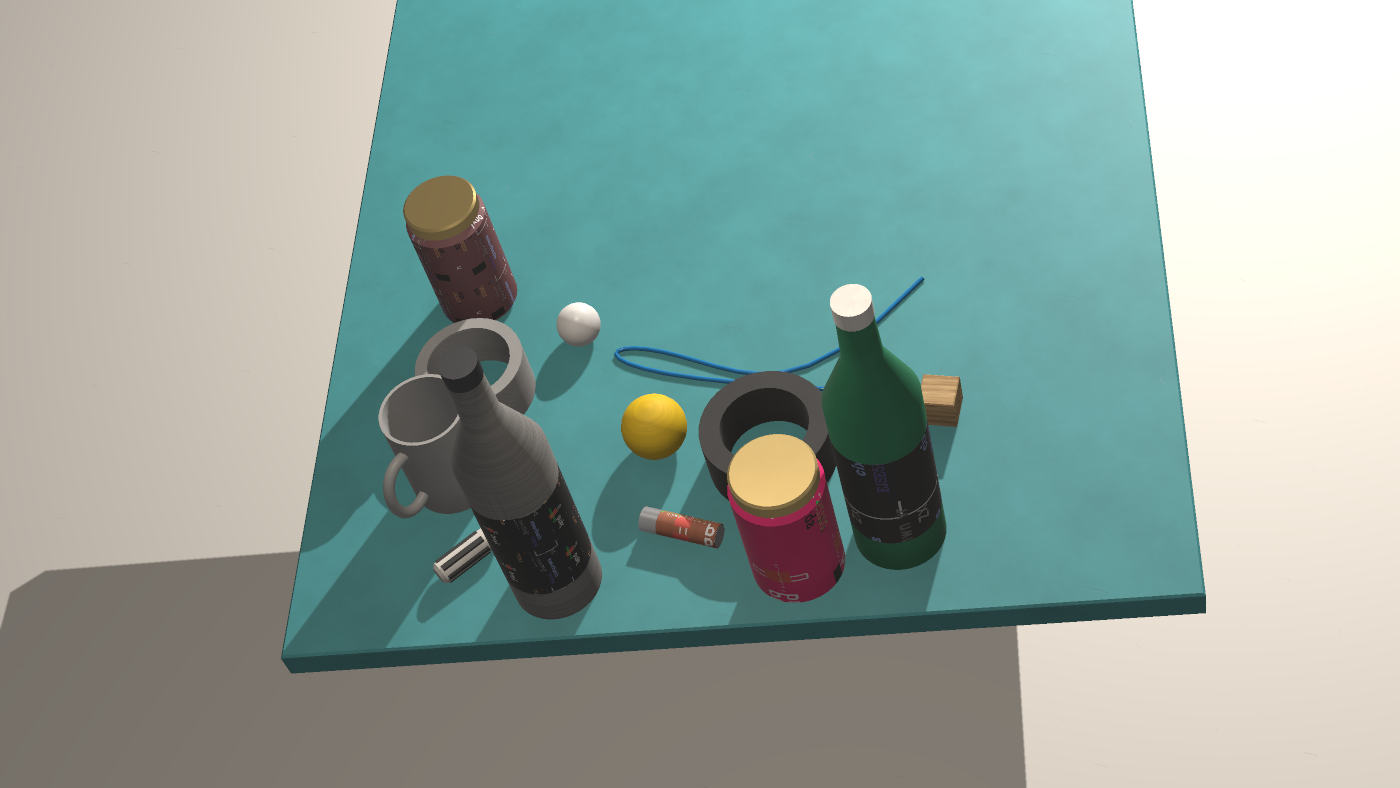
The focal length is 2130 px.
[request] From where this photo was taken, how far away is the surface at [494, 460] in meters? A rough figure will do.
[reply] 1.6
[request] Can you tell how far the jar at [459, 249] is from the camera in meters? A rough figure will do.
[reply] 1.9
[request] Estimate depth: the cube at [942, 399]. (in meters) A rough figure will do.
[reply] 1.8
[request] Distance of the bottle at [519, 496] from the lens in meters? A rough figure will do.
[reply] 1.6
[request] Looking at this photo, would you say the surface at [424, 190] is nearer to the camera than the surface at [857, 773]?
[reply] yes
[request] Give the depth of the screwdriver at [462, 557] relative to the camera. (in meters) A rough figure will do.
[reply] 1.8
